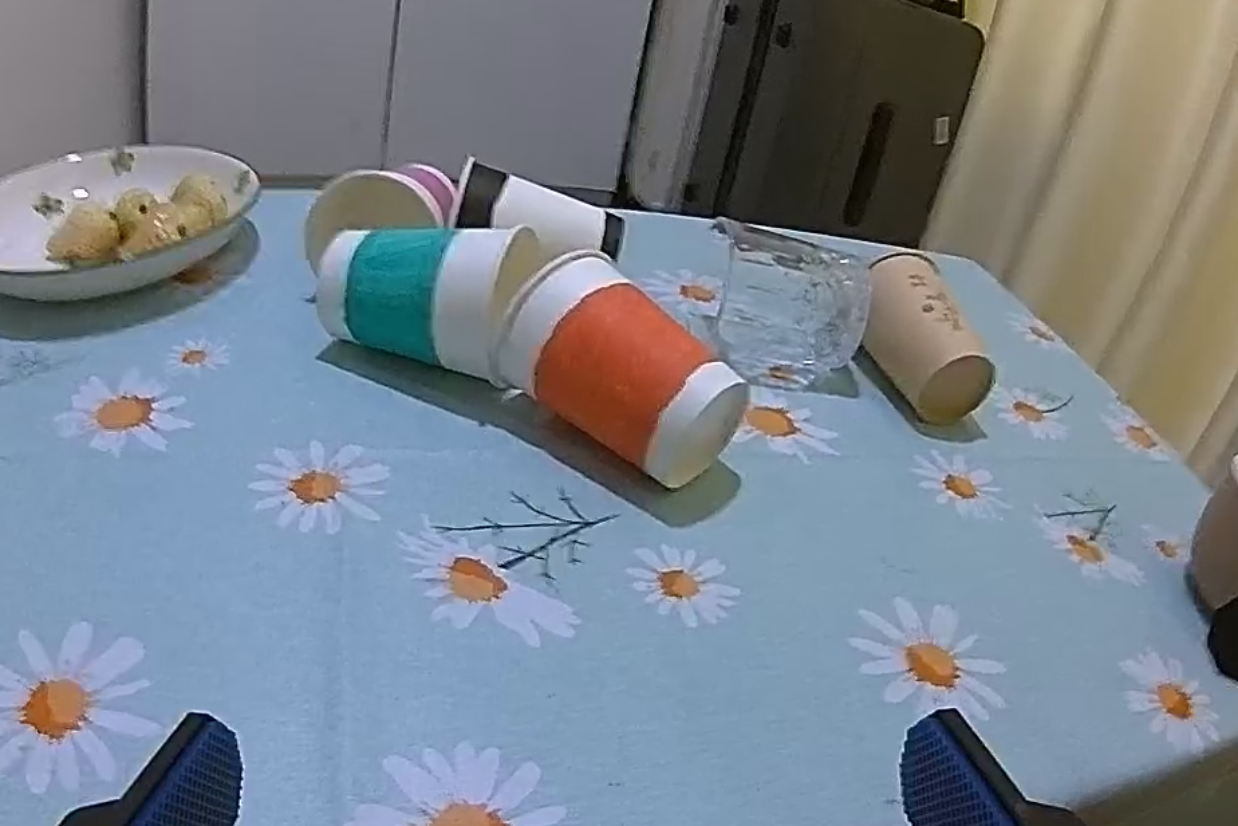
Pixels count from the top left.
(1) Exchanging the teal-banded cup @ (420, 294) with the tan paper cup @ (918, 335), does the teal-banded cup @ (420, 294) travel toward the image's right or left side? Answer in JSON.
Solution: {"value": "right"}
(2) Starting at the tan paper cup @ (918, 335) and applying the offset to the orange-banded cup @ (583, 342) twice, on which side of the orange-banded cup @ (583, 342) do you land, right or left? Answer in JSON.
Solution: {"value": "left"}
(3) If the robot was trying to centre the teal-banded cup @ (420, 294), did its aim overshoot to the right? Answer in JSON.
Solution: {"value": "yes"}
